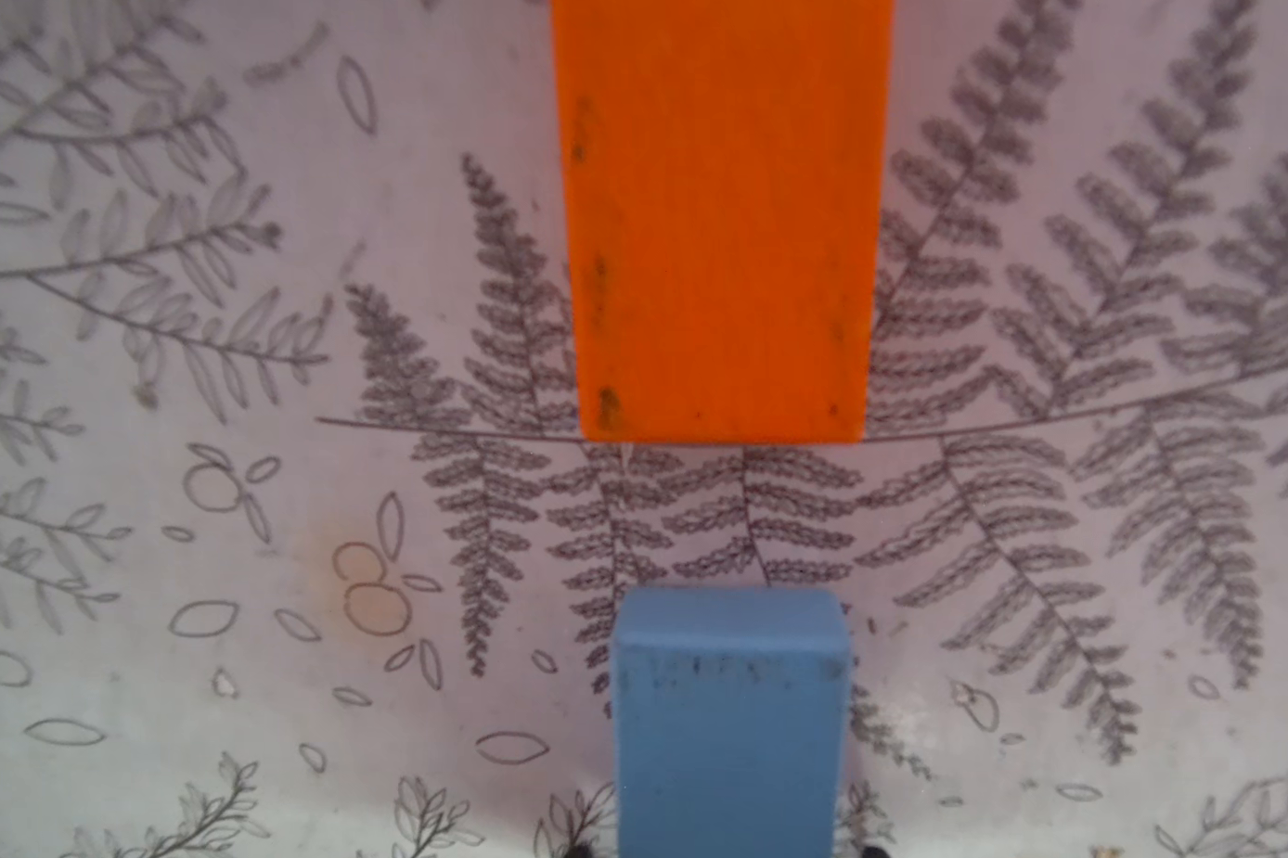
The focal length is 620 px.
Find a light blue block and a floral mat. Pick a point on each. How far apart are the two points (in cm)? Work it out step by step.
Light blue block: at (731, 759), depth ≈ 7.4 cm
Floral mat: at (154, 540), depth ≈ 8.0 cm
Difference across the image ≈ 7.8 cm
Depth difference = 8.0 - 7.4 = 0.6 cm
Straight-line distance = √(difference across the image² + depth difference²) = √(7.8² + 0.6²) = 7.8 cm
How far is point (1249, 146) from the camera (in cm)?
6.5
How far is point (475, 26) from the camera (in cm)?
6.2
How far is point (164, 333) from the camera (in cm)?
7.1
